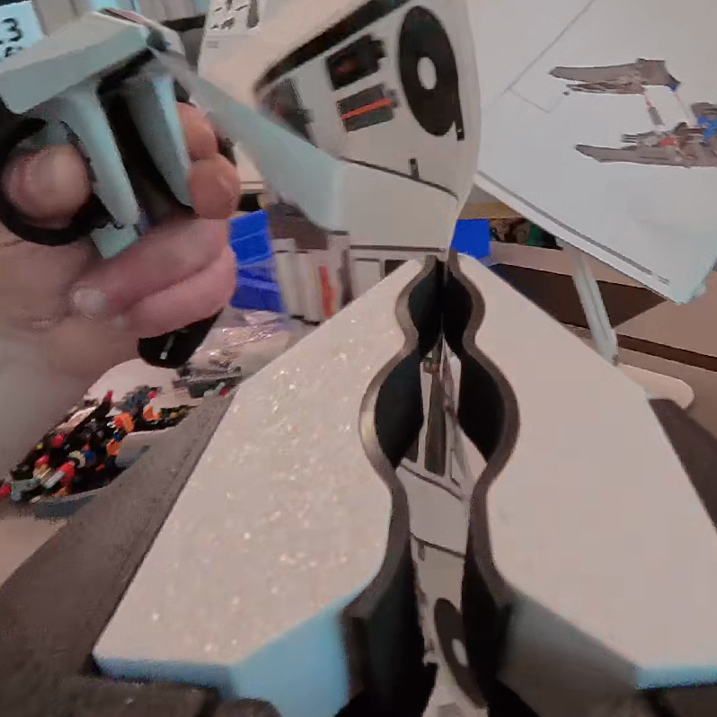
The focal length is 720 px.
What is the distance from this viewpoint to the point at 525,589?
7.0 centimetres

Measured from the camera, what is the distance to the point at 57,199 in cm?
25.1

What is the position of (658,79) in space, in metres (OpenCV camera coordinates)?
(0.155, -0.143, 0.347)

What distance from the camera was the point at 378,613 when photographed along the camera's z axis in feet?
0.23

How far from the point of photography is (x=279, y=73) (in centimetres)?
15.1

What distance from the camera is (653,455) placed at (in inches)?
3.25

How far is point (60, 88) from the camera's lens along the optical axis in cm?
21.8

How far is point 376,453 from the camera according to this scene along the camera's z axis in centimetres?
8.8

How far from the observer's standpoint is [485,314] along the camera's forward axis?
111 millimetres

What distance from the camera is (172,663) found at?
0.220 feet
